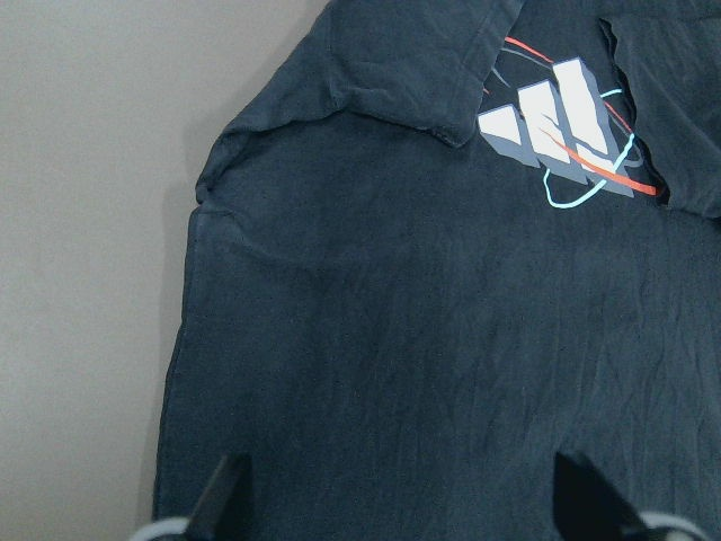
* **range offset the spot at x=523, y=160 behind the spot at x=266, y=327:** 3.6 in.
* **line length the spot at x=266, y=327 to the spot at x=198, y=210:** 2.8 in.
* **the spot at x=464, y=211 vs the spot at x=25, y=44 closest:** The spot at x=25, y=44.
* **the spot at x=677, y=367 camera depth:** 16.1 in.
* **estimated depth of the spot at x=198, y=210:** 10.7 in.
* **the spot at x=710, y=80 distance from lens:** 18.0 in.
